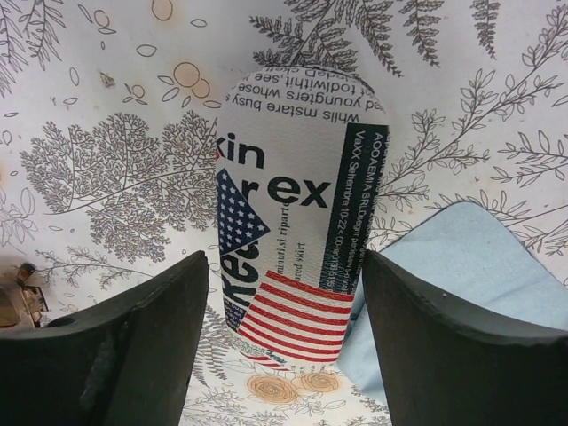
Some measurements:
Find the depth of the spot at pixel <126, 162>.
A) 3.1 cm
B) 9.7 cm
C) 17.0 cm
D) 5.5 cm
C)
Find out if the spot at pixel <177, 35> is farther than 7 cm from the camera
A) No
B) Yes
B)
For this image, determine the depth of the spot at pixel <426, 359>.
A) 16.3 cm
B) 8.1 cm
B)
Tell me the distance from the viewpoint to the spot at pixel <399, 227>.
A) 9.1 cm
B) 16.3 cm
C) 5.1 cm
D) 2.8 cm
B)
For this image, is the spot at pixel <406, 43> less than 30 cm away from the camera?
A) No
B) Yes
B)
